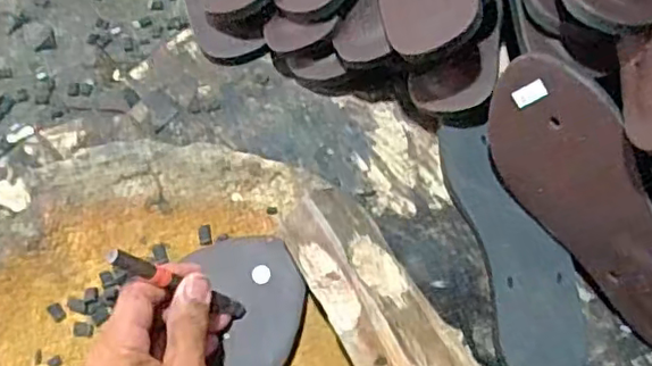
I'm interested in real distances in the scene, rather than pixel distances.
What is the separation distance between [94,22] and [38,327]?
0.981 feet

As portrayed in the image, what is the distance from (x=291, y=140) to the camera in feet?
1.854

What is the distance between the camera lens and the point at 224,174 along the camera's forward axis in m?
0.473

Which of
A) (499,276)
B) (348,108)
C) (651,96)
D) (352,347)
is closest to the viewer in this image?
(352,347)

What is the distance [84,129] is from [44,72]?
0.081 meters

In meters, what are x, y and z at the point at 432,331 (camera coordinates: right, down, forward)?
(0.062, 0.087, 0.384)

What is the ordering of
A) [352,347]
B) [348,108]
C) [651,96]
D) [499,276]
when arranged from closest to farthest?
[352,347]
[651,96]
[499,276]
[348,108]

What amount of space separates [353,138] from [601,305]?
0.791 feet

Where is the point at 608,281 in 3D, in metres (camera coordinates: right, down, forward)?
(0.217, 0.075, 0.503)

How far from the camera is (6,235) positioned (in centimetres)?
46.1

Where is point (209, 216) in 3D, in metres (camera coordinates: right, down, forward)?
(-0.083, 0.024, 0.468)

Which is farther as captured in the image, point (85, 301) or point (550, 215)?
point (550, 215)

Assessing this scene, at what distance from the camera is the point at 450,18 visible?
0.486m

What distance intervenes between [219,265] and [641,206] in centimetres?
30.1

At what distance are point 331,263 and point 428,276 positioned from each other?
5.55 inches

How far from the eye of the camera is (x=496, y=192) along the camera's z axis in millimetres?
521

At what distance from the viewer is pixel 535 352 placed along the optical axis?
1.608ft

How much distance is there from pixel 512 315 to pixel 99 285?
306 millimetres

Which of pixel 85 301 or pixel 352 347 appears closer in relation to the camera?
pixel 352 347

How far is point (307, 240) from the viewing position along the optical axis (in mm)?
412

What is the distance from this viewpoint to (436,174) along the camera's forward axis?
55.1cm

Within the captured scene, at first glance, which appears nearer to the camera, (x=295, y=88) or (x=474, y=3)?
(x=474, y=3)

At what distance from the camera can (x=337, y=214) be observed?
41.5cm
